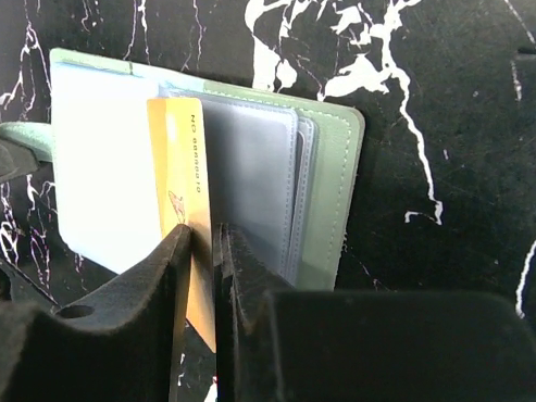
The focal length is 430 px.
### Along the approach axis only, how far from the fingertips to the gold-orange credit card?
It's 2.7 centimeters.

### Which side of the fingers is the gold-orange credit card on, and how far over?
0.8 centimeters to the left, roughly.

